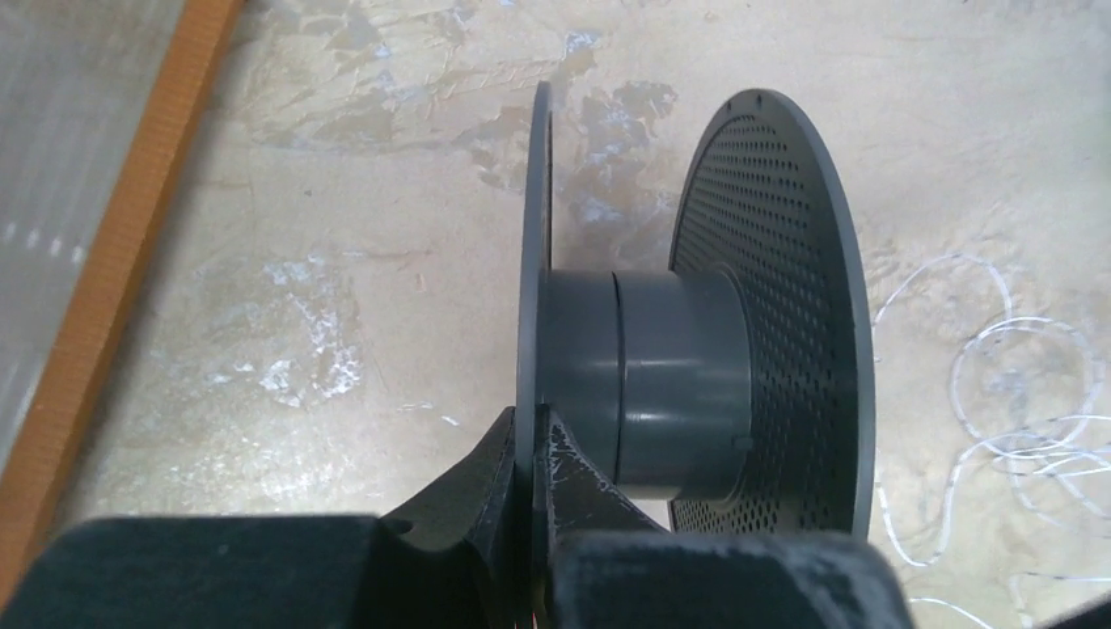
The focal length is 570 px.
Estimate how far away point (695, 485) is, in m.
0.17
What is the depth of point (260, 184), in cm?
28.5
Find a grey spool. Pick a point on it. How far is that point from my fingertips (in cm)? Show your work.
Where the fingertips would meet: at (534, 415), depth ≈ 14.8 cm
Grey spool: at (696, 363), depth ≈ 15.6 cm
Ahead = object depth − fingertip depth = 15.6 − 14.8 = 0.8 cm
Right of the fingertips ≈ 4.4 cm
Down from the fingertips ≈ -1.3 cm
Straight-line distance = √(ahead² + right² + down²) = √(0.8² + 4.4² + (-1.3)²) = 4.7 cm
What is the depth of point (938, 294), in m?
0.35
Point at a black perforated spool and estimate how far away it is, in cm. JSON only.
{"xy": [761, 223], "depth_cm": 15.3}
